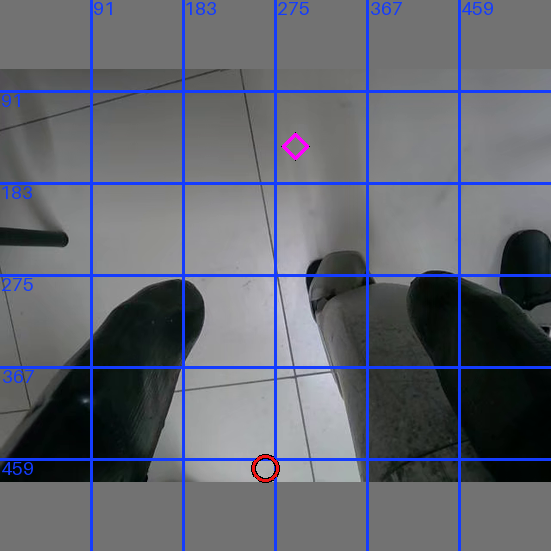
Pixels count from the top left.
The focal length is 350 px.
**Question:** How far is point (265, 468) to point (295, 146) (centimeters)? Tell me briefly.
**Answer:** 58.5 centimetres or so.

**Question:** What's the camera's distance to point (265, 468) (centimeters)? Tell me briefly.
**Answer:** Approximately 64.9 centimetres.

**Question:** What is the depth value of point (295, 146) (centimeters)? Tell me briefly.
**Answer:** Close to 57.2 centimetres.

